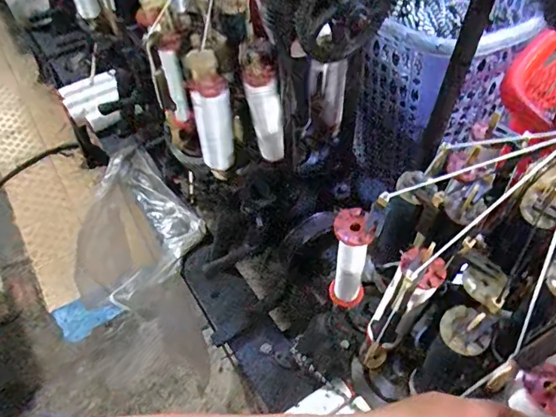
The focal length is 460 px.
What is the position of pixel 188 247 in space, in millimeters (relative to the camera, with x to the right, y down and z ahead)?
(-169, 74, 892)

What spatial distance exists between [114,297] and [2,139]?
1449 mm

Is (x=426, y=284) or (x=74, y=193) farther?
(x=74, y=193)

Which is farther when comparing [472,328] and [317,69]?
[317,69]

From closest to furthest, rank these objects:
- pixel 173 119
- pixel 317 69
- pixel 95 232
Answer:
pixel 317 69
pixel 173 119
pixel 95 232

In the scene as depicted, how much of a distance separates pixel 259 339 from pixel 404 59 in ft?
1.713

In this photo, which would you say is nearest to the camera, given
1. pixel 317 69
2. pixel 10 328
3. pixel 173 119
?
pixel 317 69

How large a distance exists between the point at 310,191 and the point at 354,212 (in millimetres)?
309

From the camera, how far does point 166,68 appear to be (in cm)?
67.9

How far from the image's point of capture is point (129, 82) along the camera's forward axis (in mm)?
1039

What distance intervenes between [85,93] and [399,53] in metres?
0.740

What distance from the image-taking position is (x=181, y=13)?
2.154 feet

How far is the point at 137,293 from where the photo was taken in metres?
0.886

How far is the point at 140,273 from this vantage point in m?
0.982

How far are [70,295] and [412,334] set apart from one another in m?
1.354

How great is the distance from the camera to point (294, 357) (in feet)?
2.330

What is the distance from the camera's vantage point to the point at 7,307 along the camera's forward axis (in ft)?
5.158

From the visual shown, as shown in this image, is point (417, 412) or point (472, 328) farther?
point (472, 328)

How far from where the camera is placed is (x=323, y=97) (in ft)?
2.286

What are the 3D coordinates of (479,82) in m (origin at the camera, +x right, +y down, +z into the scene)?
(0.328, -0.205, 0.739)

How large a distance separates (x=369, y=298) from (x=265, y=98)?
297 millimetres

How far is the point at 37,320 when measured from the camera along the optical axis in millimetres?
1549

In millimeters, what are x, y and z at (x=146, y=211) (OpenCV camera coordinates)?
(-268, 7, 964)
